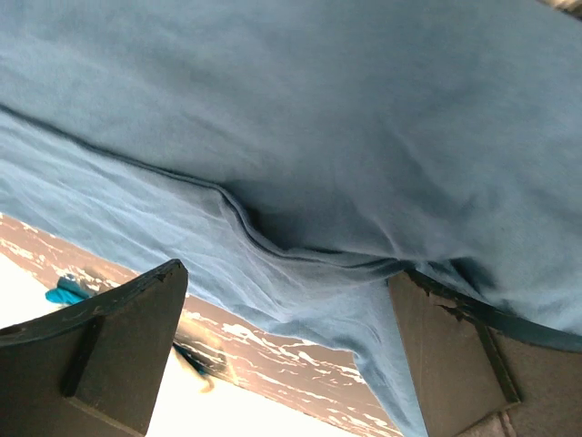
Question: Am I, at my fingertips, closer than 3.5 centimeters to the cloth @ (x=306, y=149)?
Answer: No

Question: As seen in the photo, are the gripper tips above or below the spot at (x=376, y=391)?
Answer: Above

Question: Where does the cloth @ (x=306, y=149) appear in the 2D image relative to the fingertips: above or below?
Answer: Above

